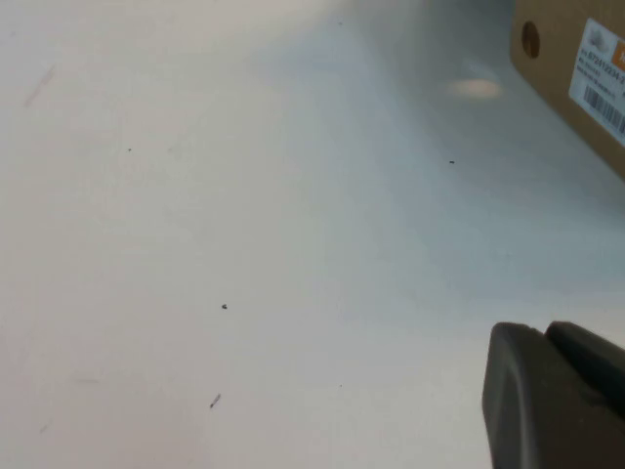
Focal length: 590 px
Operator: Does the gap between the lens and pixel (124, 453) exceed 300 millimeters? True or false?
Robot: False.
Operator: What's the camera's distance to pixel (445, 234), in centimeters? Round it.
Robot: That's 32 centimeters.
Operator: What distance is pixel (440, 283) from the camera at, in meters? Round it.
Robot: Looks like 0.29 meters.
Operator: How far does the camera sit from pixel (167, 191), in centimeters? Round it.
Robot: Depth: 36 centimeters.
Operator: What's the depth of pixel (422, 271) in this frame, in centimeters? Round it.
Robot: It's roughly 30 centimeters from the lens.
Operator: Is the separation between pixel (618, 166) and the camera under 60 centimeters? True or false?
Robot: True.
